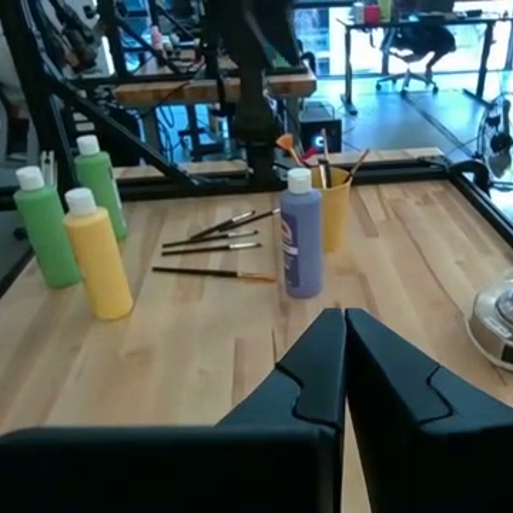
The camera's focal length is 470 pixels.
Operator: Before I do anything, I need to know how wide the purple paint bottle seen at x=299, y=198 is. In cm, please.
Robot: 4.6 cm.
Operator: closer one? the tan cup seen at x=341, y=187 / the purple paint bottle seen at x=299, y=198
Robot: The purple paint bottle.
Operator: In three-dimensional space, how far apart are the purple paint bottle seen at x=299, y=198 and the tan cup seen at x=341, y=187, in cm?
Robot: 12.2 cm.
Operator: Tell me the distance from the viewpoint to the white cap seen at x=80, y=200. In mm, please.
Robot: 501 mm.
